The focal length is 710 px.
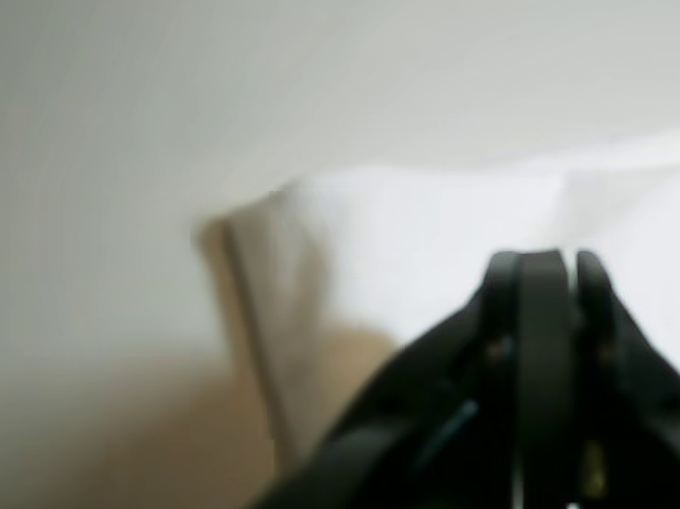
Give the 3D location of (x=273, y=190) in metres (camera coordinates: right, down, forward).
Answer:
(-0.013, -0.014, 0.170)

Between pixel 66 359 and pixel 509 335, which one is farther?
pixel 66 359

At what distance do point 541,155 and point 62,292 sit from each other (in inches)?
4.44

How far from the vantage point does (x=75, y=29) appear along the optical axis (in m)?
0.179

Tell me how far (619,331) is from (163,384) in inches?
3.96

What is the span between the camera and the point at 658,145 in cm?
18.3

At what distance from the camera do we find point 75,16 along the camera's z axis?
180 millimetres

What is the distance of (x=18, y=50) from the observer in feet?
0.580

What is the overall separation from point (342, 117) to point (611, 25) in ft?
0.266

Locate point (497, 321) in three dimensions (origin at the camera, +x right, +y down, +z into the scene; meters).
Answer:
(0.023, 0.010, 0.103)

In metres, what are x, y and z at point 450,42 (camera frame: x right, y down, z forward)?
(0.029, -0.054, 0.188)

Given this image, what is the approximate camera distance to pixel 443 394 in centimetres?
9.0

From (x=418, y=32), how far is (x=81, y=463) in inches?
4.91

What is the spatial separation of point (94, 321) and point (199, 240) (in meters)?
0.026

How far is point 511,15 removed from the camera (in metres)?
0.192

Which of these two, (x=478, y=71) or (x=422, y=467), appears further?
(x=478, y=71)

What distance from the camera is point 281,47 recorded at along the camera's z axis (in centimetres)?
18.3

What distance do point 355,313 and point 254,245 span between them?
27 mm

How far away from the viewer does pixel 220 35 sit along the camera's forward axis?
0.182m

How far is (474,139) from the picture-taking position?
0.182 metres

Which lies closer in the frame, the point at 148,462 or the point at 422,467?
the point at 422,467
